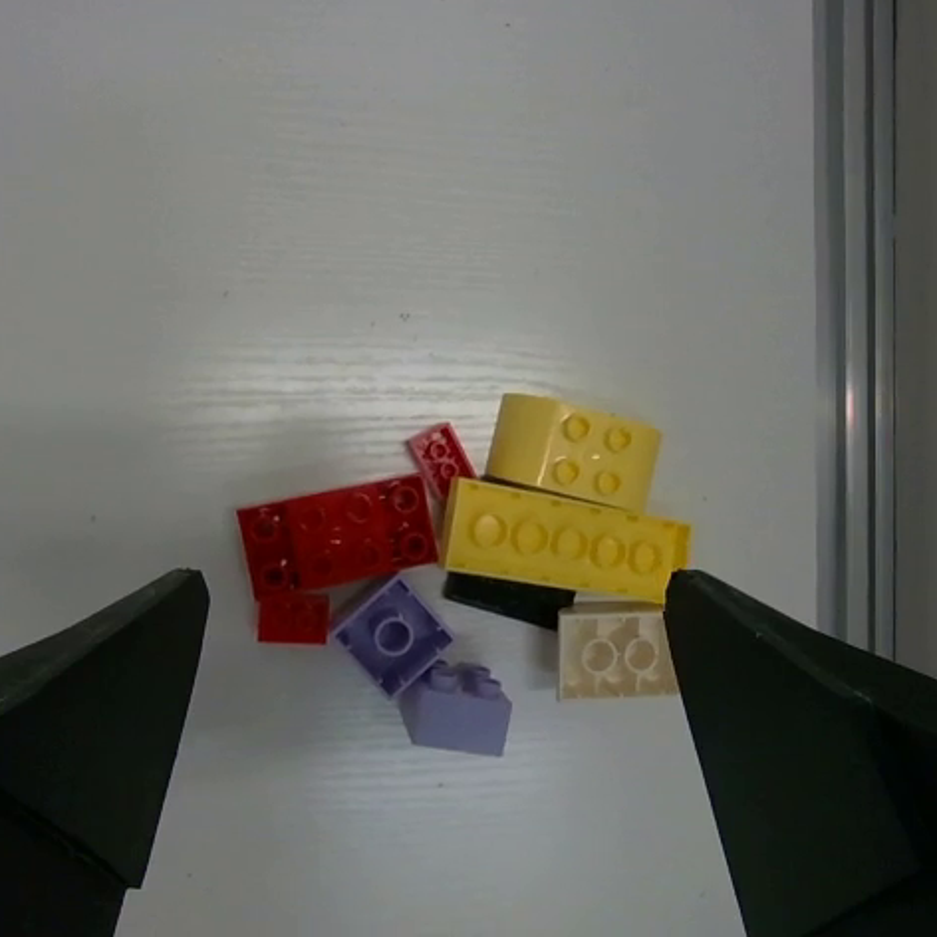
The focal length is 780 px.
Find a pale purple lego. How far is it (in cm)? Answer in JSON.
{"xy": [457, 709], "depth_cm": 25.9}
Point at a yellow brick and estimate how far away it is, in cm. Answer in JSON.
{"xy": [505, 531], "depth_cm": 26.9}
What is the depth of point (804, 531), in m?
0.315
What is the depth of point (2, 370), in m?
0.257
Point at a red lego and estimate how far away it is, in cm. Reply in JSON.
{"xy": [288, 618], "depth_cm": 26.8}
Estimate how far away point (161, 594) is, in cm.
12.5
